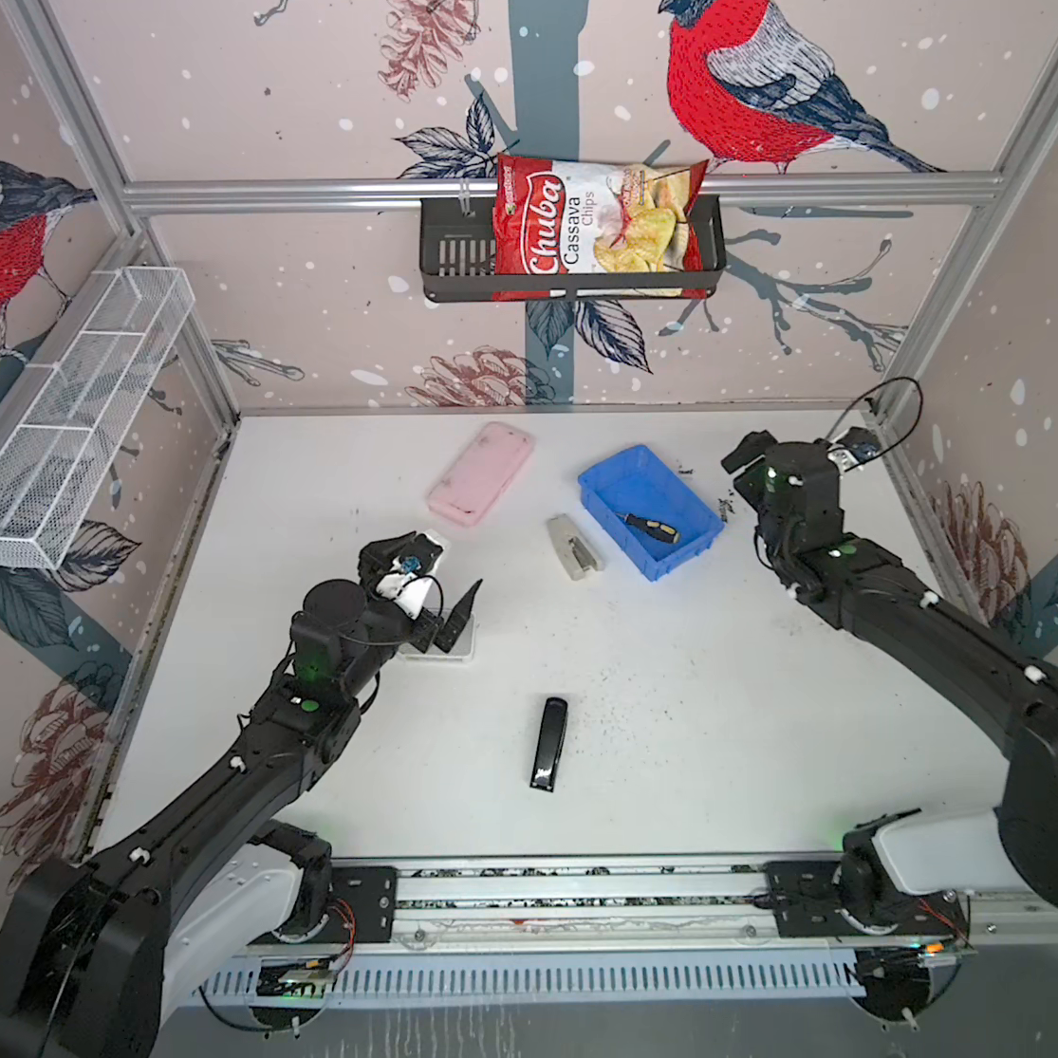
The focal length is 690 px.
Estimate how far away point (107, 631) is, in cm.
93.6
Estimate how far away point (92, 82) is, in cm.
84.5
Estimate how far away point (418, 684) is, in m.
0.914
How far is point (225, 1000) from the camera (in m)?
0.701
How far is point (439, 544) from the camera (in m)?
0.698
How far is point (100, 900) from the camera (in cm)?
43.5
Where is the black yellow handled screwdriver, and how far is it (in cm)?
(664, 531), 103.6 cm
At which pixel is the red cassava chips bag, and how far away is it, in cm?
(555, 215), 89.1 cm
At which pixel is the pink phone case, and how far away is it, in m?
(477, 471), 1.131 m
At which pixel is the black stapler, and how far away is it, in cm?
(545, 770), 81.0 cm
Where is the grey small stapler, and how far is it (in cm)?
(577, 558), 100.2 cm
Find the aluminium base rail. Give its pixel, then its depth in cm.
(720, 903), 76.0 cm
